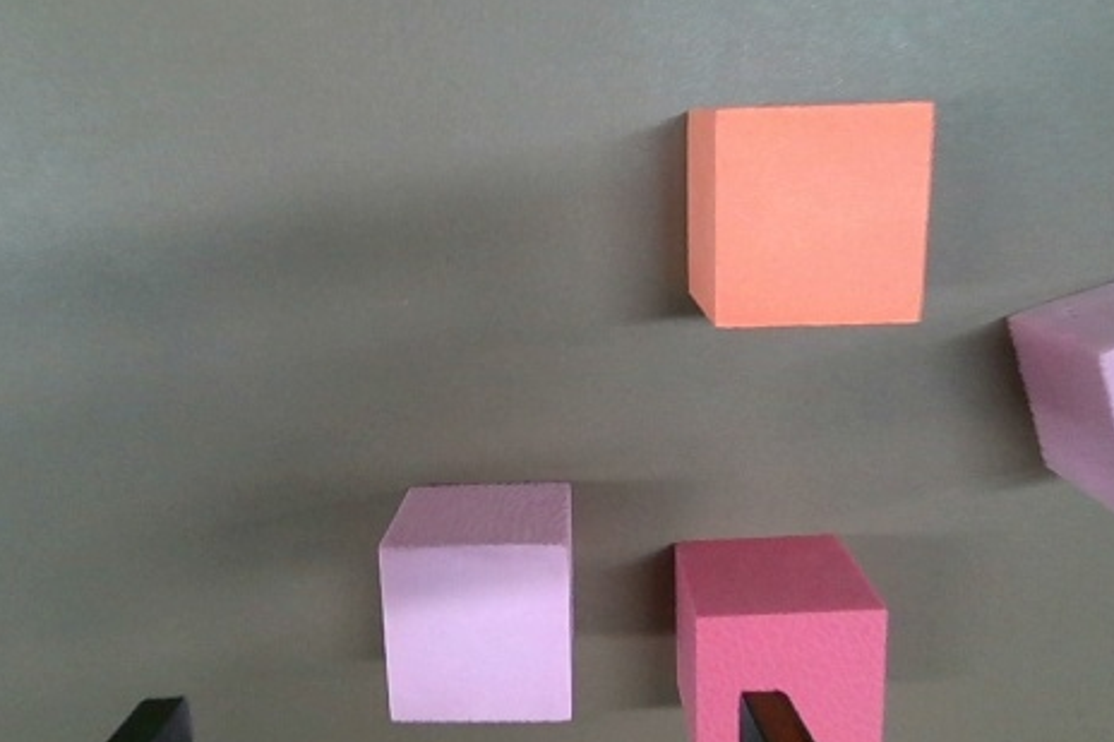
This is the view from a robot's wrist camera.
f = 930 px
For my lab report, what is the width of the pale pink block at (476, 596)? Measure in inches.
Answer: 2.3
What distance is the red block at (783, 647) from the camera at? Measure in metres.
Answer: 0.293
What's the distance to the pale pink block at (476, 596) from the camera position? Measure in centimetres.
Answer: 28.5
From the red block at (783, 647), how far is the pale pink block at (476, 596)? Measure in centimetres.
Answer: 9.9
